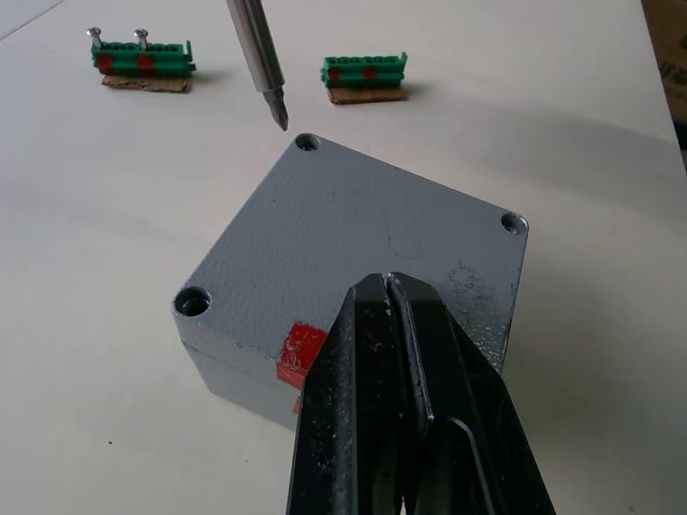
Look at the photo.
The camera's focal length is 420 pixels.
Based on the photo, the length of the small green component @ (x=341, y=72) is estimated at 5 cm.
